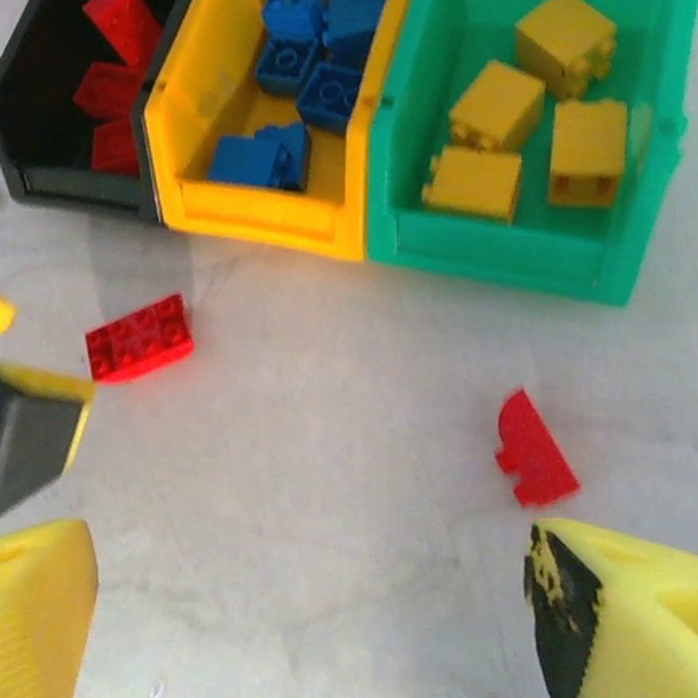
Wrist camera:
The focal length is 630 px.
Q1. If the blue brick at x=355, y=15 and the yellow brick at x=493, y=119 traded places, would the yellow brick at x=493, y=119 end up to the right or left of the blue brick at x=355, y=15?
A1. left

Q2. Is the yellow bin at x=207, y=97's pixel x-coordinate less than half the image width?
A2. yes

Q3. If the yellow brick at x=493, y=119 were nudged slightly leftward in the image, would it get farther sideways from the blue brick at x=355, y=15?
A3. no

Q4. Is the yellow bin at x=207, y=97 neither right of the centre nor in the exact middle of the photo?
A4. yes

